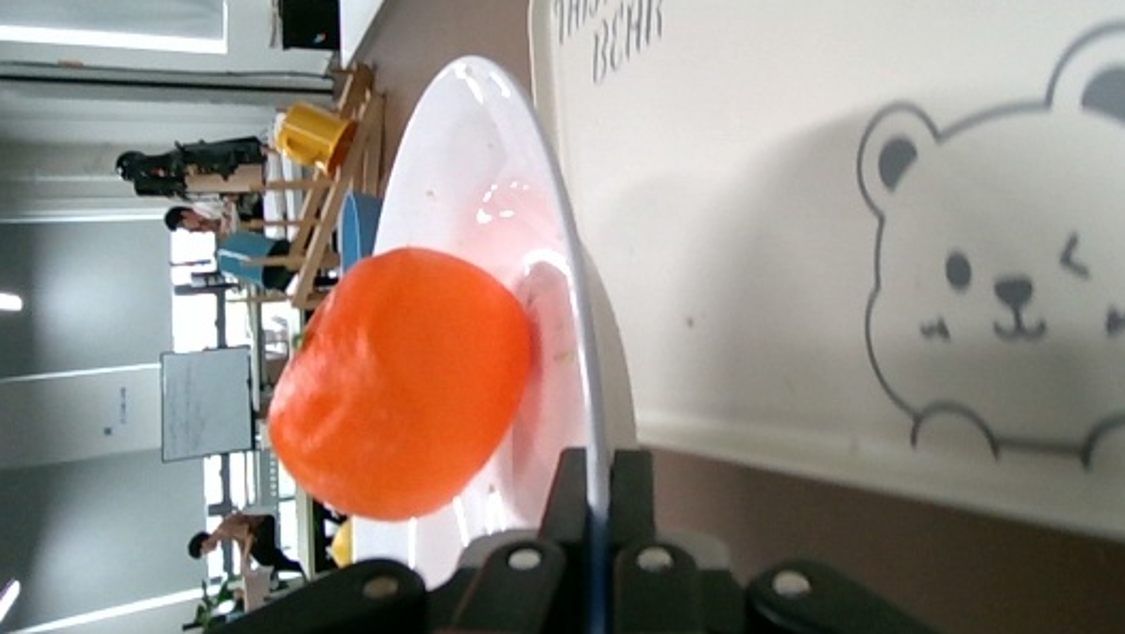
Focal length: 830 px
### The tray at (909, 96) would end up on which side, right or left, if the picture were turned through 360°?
right

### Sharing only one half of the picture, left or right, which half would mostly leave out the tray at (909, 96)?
left

